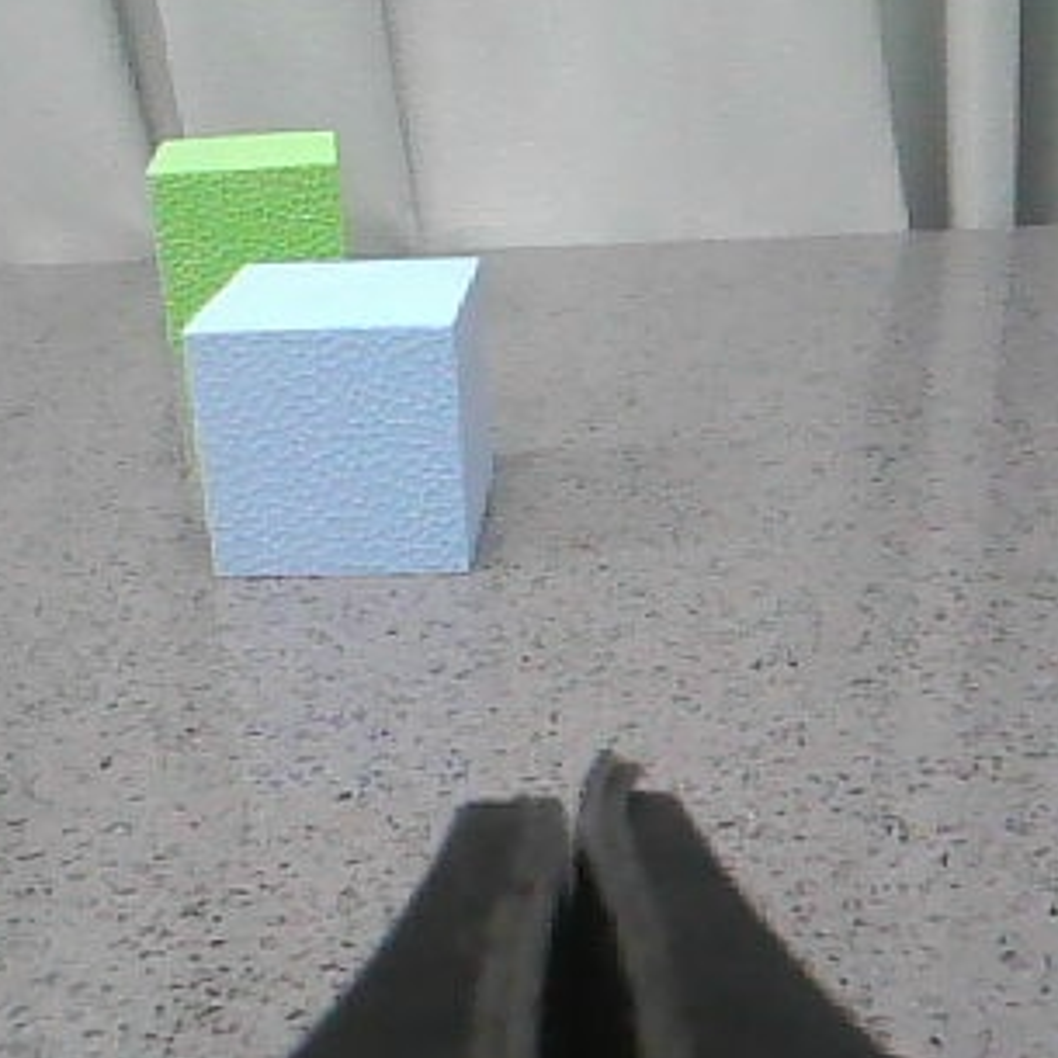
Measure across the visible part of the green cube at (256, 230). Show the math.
Physical size ~ 6.0 cm
Edges: (156, 241), (342, 222)
Apparent size = sqrt((342 - 156)**2 + (241 - 222)**2) = 187 px
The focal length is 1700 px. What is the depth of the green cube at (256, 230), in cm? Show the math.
Depth = focal length * physical size / apparent size = 1700 * 6.0 / 187 = 54.5 cm
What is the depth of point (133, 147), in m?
0.683
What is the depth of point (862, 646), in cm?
34.8
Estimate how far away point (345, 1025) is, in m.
0.082
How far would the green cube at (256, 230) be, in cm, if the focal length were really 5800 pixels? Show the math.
Depth = focal length * physical size / apparent size = 5800 * 6.0 / 187 = 186.1 cm
